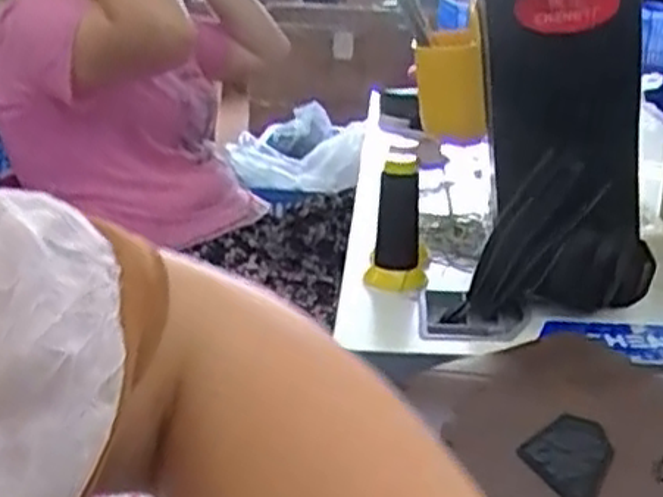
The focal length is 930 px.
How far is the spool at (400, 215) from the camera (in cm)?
86.7
